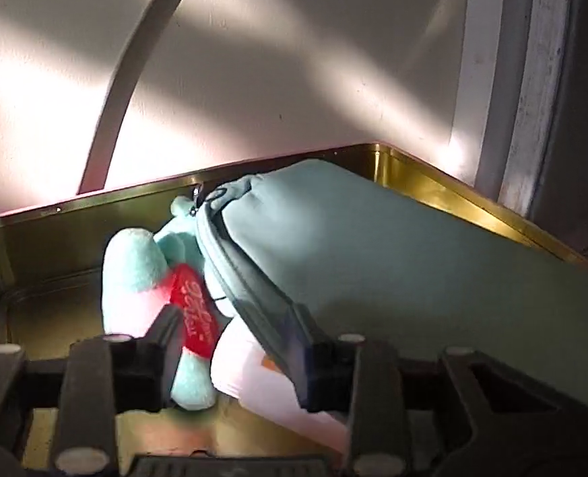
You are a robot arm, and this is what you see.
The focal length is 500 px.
foreground pick, the point at 256,472 vs the point at 14,139 ... The point at 256,472
the point at 371,157 range from camera ... 39.0 centimeters
estimated depth of the point at 406,101 ... 45.1 centimeters
distance camera to the point at 83,211 ... 30.7 centimeters
shallower of the point at 98,196 and the point at 291,112 ... The point at 98,196
